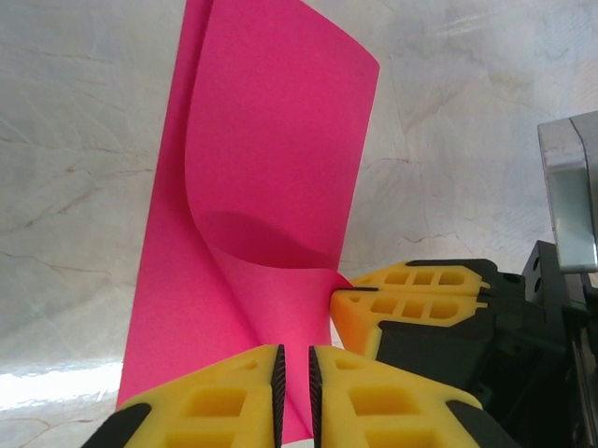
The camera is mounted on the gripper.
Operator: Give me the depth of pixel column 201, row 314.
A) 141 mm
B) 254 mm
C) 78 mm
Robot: A
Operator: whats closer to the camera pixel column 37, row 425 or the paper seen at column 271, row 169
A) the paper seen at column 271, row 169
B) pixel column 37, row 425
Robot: B
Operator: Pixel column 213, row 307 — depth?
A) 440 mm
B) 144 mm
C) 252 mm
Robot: B
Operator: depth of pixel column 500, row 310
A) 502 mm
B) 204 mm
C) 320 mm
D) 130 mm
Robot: D
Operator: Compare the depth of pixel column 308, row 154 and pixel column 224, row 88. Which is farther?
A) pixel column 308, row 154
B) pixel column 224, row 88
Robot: A
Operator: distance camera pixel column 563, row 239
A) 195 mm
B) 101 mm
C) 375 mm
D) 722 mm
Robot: B
